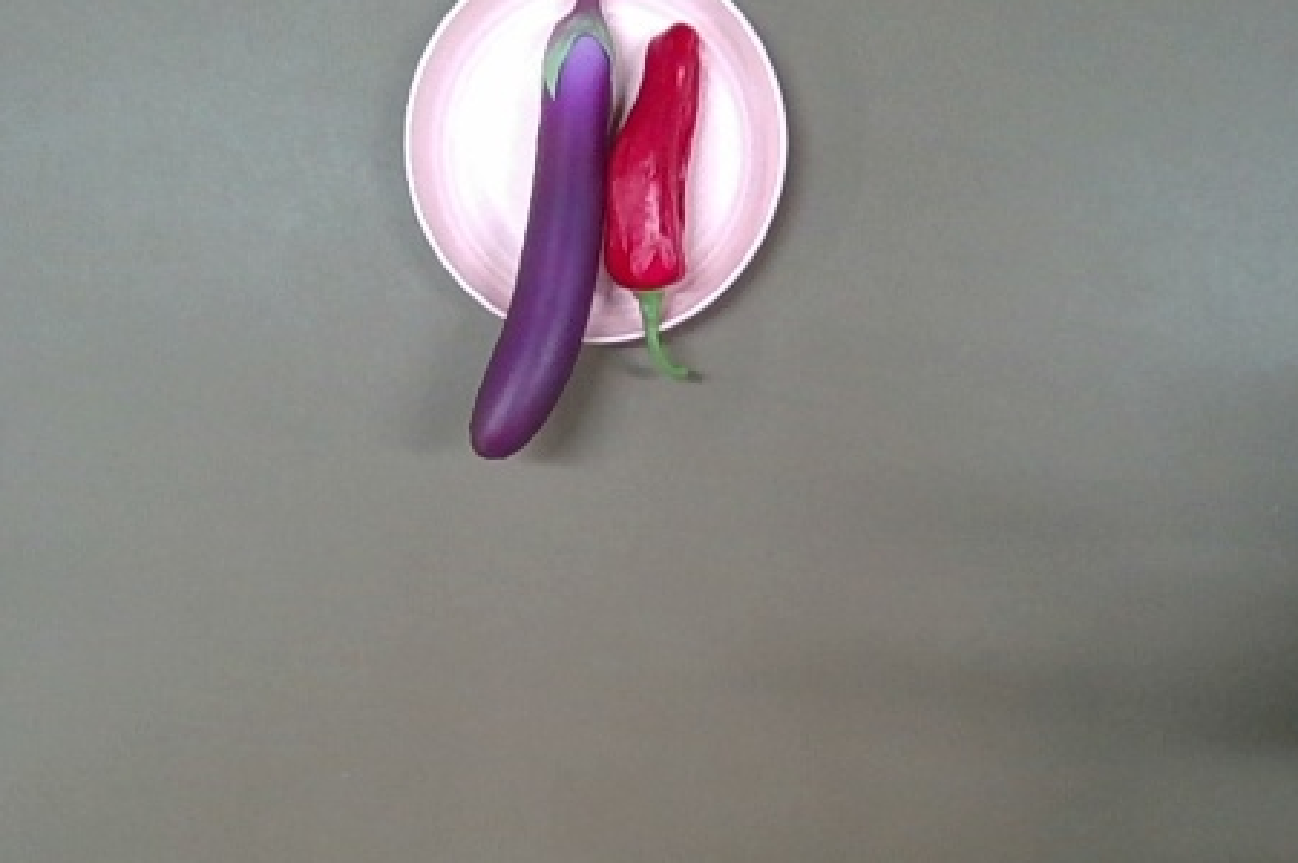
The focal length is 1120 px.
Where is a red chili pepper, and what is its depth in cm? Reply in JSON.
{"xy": [649, 162], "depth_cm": 55.5}
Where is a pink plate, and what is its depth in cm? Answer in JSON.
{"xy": [470, 133], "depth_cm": 58.9}
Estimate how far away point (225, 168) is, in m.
0.61
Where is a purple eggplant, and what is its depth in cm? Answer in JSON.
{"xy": [559, 263], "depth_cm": 54.7}
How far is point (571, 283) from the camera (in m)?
0.55
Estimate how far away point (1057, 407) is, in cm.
61.6
